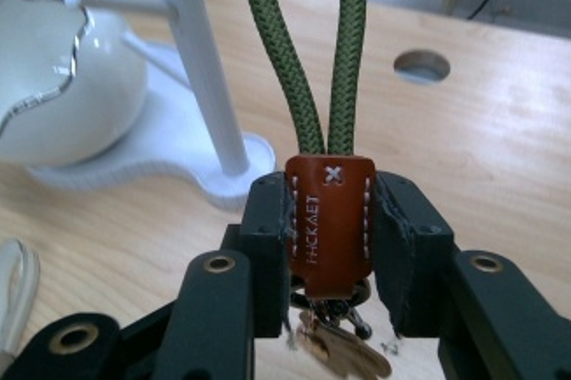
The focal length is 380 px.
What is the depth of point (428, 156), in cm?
28.1
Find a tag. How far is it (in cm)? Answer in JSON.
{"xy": [328, 179], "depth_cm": 9.4}
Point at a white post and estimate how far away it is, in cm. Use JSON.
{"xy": [197, 35], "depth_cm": 18.2}
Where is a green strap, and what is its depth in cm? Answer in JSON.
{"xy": [310, 123], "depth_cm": 10.4}
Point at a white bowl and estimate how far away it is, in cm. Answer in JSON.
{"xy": [42, 79], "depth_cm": 30.4}
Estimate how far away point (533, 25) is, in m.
1.435
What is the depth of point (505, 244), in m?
0.235
